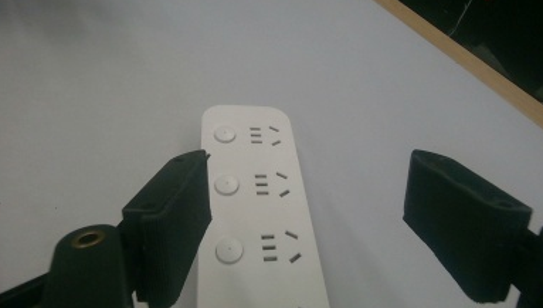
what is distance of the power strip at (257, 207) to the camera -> approximately 7.5 inches
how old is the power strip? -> Can't tell its age from the photo.
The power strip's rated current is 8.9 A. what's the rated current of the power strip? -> 8.9 A
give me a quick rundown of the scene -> A white power strip lies on a pale grey-white surface, with nothing visibly plugged into the sockets in view. Two dark gripper fingers come in from the left and right, with the left one overlapping the strip's edge. A tan edge runs across the top right corner with a dark area beyond it.
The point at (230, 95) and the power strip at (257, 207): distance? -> approximately 5.6 inches
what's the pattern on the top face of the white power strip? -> Repeating round buttons and slotted socket holes
